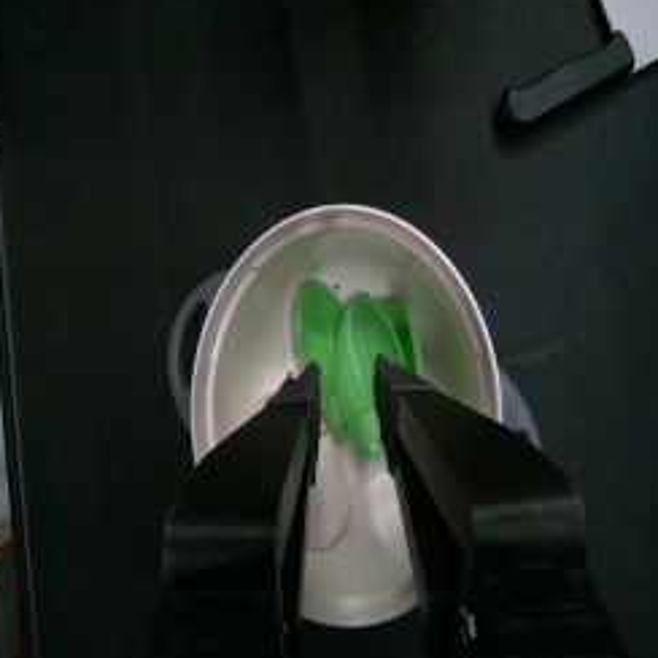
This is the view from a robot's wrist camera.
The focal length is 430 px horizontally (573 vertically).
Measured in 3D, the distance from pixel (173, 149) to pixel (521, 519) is 24 centimetres.
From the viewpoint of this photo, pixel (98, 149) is 26 centimetres away.
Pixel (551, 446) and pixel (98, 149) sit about 28 centimetres from each other.
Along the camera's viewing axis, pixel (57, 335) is 25 centimetres out.
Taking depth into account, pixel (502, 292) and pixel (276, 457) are 16 centimetres apart.
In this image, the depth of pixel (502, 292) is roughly 21 centimetres.
